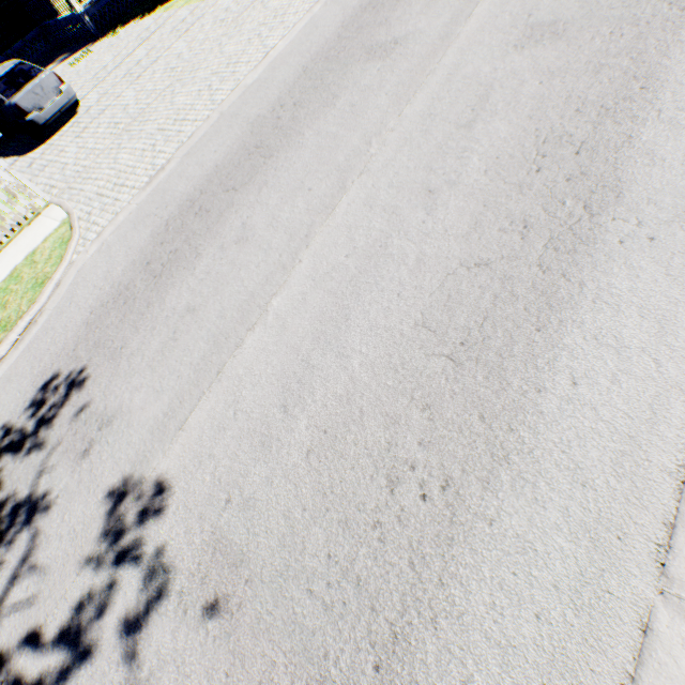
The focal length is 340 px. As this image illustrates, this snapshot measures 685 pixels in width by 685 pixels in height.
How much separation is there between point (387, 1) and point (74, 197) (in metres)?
8.21

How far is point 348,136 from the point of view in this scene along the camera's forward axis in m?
5.44

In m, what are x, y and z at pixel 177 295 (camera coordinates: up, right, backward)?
(0.68, -2.40, -4.97)

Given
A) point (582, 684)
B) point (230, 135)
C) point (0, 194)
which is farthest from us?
point (0, 194)

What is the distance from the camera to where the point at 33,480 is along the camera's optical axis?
423cm

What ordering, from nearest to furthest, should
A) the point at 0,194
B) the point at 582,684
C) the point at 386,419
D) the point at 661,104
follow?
the point at 582,684 → the point at 386,419 → the point at 661,104 → the point at 0,194

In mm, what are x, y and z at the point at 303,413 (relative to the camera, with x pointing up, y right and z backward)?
(-711, -390, -3422)

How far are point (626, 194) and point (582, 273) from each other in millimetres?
1045

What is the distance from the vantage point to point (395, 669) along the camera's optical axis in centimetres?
231

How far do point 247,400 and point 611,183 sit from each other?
4.40 meters

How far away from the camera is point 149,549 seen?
329cm

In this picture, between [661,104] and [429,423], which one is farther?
[661,104]

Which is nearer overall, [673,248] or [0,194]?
[673,248]

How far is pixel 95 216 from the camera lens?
712 cm

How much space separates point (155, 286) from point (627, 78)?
267 inches

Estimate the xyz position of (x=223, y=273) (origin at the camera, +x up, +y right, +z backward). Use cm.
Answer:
(98, -169, -486)

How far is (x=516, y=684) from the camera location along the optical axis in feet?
6.87

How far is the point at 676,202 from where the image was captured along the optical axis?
3.18 metres

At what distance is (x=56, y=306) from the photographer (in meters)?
5.98

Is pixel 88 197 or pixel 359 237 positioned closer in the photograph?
pixel 359 237

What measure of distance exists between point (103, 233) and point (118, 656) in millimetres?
6679

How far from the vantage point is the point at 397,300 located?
3.69m

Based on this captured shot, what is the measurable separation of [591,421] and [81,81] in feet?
64.0
